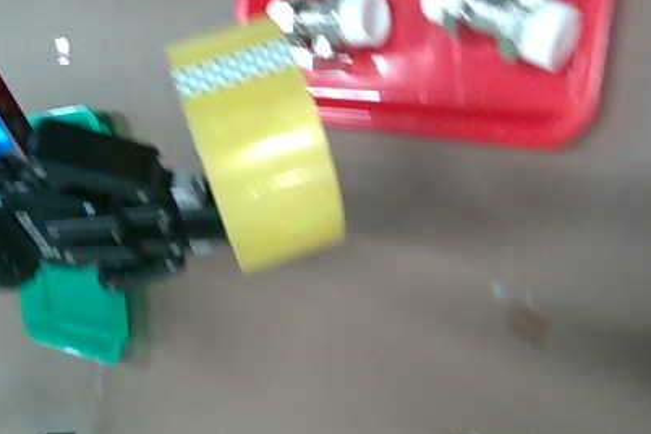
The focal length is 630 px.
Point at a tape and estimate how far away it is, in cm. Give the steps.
Position in the image: (250, 107)
Endpoints: (223, 30), (301, 255)
Span in the image = √((301 - 223)² + (255 - 30)²) = 238 px
Real span ≈ 10.1 cm
Distance from the camera = focal length × real span / span in the image = 630 × 10.1 / 238 = 26.7 cm
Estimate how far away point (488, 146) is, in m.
0.470
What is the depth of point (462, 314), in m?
0.503
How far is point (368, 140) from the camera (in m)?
0.540
